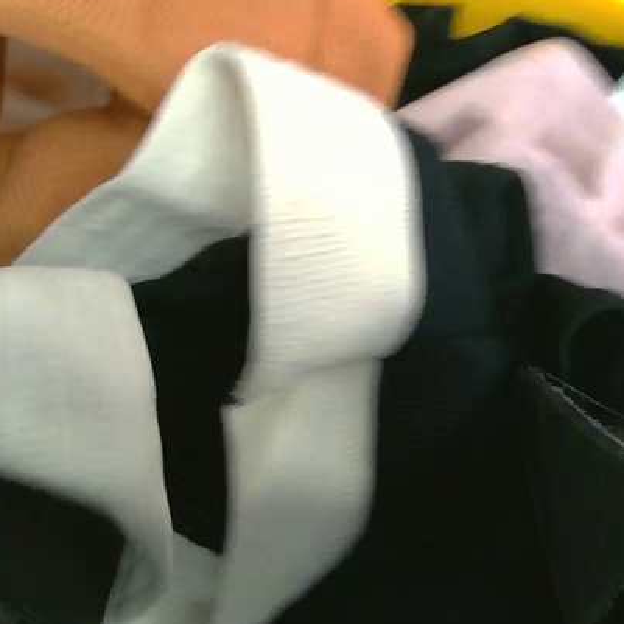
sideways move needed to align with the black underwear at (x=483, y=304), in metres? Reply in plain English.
Measured sideways from the fingers, the position of the black underwear at (x=483, y=304) is 0.03 metres right.
